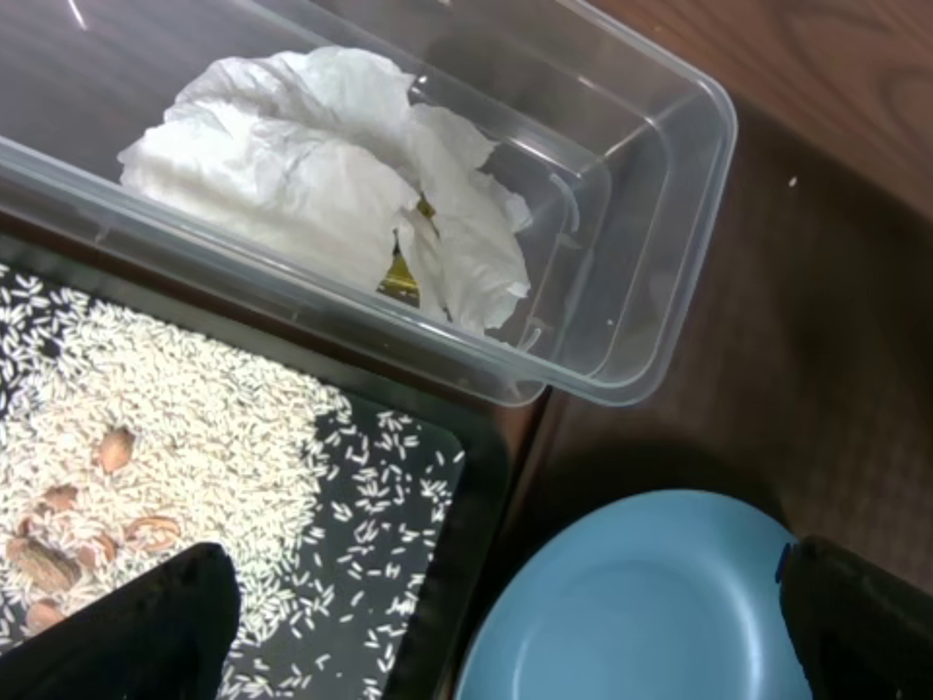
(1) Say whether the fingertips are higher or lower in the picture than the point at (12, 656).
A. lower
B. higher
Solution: B. higher
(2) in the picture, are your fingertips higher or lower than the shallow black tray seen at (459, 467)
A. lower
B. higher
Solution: A. lower
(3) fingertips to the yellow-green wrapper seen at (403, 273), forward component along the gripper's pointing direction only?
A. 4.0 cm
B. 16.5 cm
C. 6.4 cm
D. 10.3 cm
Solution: B. 16.5 cm
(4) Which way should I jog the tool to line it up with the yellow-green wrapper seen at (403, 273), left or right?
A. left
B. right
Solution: A. left
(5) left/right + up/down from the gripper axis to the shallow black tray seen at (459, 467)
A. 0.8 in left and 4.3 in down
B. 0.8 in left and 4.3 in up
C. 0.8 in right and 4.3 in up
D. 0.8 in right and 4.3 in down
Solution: A. 0.8 in left and 4.3 in down
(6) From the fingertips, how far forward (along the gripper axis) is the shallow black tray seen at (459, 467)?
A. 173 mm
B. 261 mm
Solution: A. 173 mm
